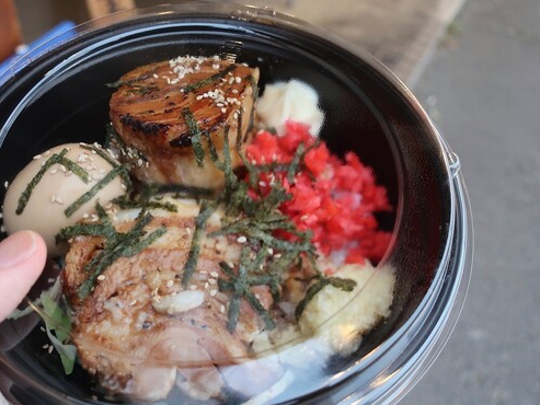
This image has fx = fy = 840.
**Question:** What width must the gripper clear to close on the sliced pork meat at 183,117? [cm] Number only.
**Answer:** 5.0

**Question:** Judging by the image, how wide do you think the glazed chashu pork at 165,316 is? [cm] Number only.
**Answer:** 7.1

**Question:** please estimate depth for the glazed chashu pork at 165,316
[cm] Number only.
**Answer:** 24.7

**Question:** What's the biggest dimension of the shredded nori strip at 118,250? [cm] Number only.
**Answer:** 3.3

**Question:** Estimate how far the glazed chashu pork at 165,316 lies from the shredded nori strip at 118,250 in the physical scene. [cm] Number only.
**Answer:** 2.7

